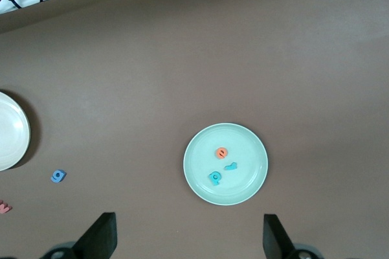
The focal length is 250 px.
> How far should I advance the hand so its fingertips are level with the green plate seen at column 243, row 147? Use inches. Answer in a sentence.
For the fingertips to be even with the green plate seen at column 243, row 147, the arm must advance 17.1in.
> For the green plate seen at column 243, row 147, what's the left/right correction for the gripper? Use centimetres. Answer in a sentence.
For the fingers to line up with the green plate seen at column 243, row 147, the hand should shift 9.7cm to the right.
